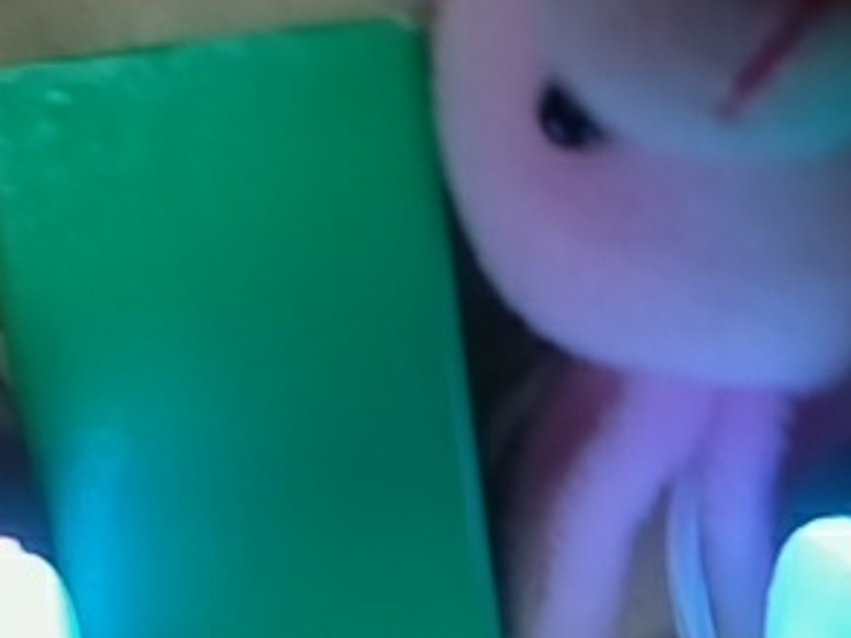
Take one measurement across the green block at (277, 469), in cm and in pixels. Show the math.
True span: about 3.3 cm
Edges: (48, 501), (475, 442)
Apparent span = sqrt((475 - 48)^2 + (501 - 442)^2) = 431 px
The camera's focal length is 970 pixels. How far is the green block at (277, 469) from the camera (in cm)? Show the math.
Distance = focal length * true span / apparent span = 970 * 3.3 / 431 = 7.4 cm
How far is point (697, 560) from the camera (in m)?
0.079
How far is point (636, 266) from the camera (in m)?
0.071
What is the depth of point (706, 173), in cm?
6.9
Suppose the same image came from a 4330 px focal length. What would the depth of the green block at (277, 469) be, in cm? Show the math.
Distance = focal length * true span / apparent span = 4330 * 3.3 / 431 = 33.2 cm
